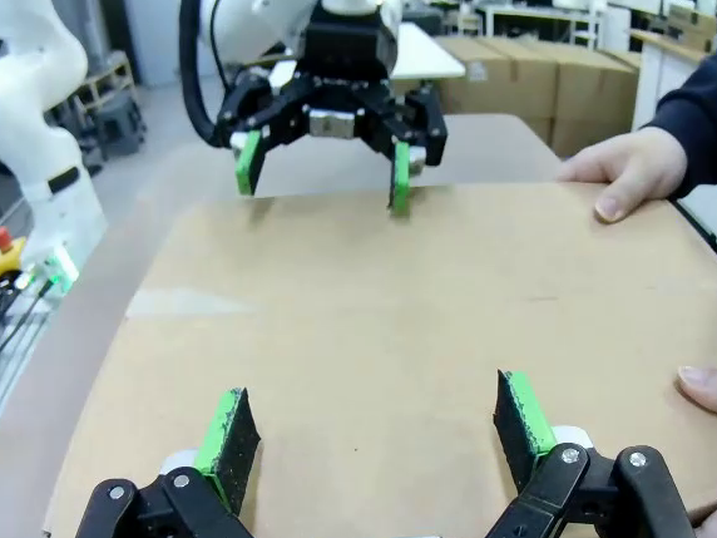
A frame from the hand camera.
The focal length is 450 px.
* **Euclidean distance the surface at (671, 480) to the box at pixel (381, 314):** 150 millimetres
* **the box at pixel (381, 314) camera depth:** 211 millimetres
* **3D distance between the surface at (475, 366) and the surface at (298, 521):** 94 millimetres
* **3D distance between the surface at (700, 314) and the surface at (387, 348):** 164 millimetres
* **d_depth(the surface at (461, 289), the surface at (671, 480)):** 147 millimetres
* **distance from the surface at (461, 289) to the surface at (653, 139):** 201 millimetres
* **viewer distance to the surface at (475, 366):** 181 millimetres
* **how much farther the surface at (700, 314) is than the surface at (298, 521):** 57 millimetres
